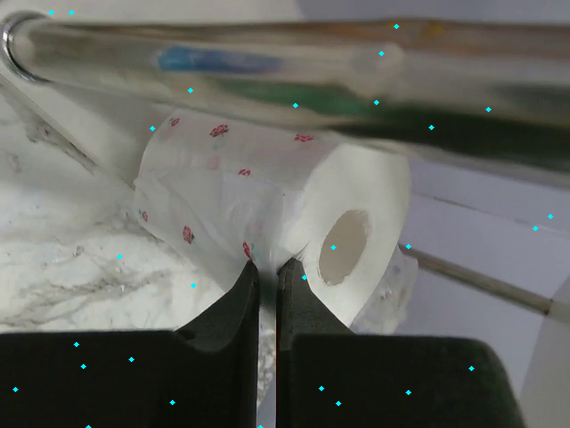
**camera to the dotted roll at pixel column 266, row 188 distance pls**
5.0 inches, roughly.

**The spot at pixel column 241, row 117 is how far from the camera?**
I'd say 3.7 inches.

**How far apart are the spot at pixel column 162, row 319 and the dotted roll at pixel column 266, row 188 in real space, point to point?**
My estimate is 11.5 inches.

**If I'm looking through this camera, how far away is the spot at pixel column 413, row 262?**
The depth is 17.0 inches.

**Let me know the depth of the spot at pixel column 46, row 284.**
It's 10.1 inches away.

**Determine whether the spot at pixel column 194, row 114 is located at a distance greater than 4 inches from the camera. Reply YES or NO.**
YES.

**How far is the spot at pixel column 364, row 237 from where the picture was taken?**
Roughly 6.9 inches from the viewpoint.

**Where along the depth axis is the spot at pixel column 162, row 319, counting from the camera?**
14.3 inches, roughly.

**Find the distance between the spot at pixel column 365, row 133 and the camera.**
2.9 inches from the camera.

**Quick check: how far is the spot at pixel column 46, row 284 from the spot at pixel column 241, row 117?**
Just about 9.6 inches.

